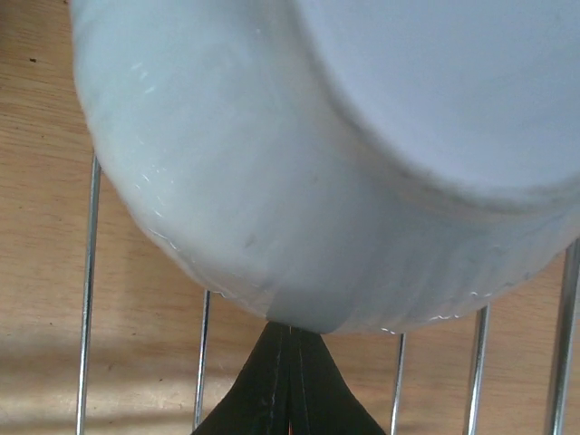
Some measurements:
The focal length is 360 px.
Q: please estimate depth for pixel (x=401, y=420)
Use centimetres. Roughly is fine. Number only.
A: 14
Q: If you measured from the camera, would pixel (x=69, y=284) or pixel (x=482, y=331) be closer?
A: pixel (x=69, y=284)
Q: I want to know how far pixel (x=66, y=125) is from the camera. Use centimetres. Roughly is fine. Number only.
A: 11
Q: is the camera less than 10 centimetres away from pixel (x=478, y=323)
True or false?
A: false
